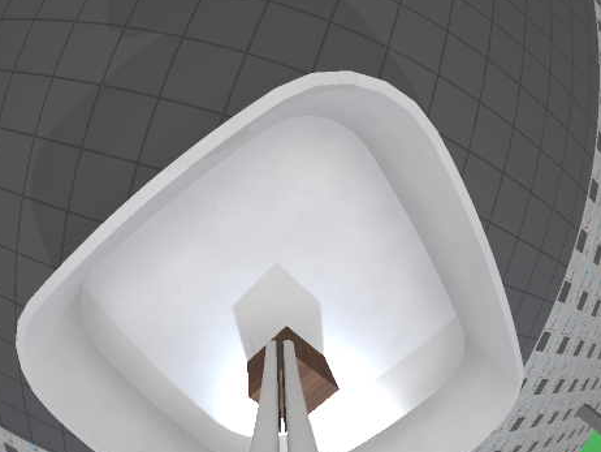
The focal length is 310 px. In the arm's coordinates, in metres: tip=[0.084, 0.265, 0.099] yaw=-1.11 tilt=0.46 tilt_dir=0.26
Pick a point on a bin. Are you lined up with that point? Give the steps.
Bin: at (263, 259)
Going straight down, the gripper lands at: (262, 267)
Error right in the image ~ 0.000 m
Error up in the image ~ 0.005 m
Image right, in the arm's axes = (cos(yaw), sin(yaw)) = (cos(-1.11), sin(-1.11)) = (0.445, -0.896)
Image up, in the arm's axes = (-sin(yaw), cos(yaw)) = (0.896, 0.445)
Move = error right * image right + error up * image up = 0.000 * (0.445, -0.896) + 0.005 * (0.896, 0.445) = (0.004, 0.002) m
Goal = tip + move = (0.084, 0.265) + (0.004, 0.002) = (0.088, 0.267) m
Length of the move = sqrt(0.004**2 + 0.002**2) = 0.004 m
Lined up (within 0.02 m)? 0.004 < 0.02, so yes
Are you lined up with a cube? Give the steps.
Cube: at (308, 369)
Going straight down, the gripper lands at: (262, 267)
Error right in the image ~ 0.024 m
Error up in the image ~ -0.059 m
Image right, in the arm's axes = (cos(yaw), sin(yaw)) = (cos(-1.11), sin(-1.11)) = (0.445, -0.896)
Image up, in the arm's axes = (-sin(yaw), cos(yaw)) = (0.896, 0.445)
Move = error right * image right + error up * image up = 0.024 * (0.445, -0.896) + (-0.059) * (0.896, 0.445) = (-0.042, -0.048) m
Goal = tip + move = (0.084, 0.265) + (-0.042, -0.048) = (0.042, 0.217) m
Length of the move = sqrt((-0.042)**2 + (-0.048)**2) = 0.064 m
Lined up (within 0.02 m)? 0.064 >= 0.02, so no
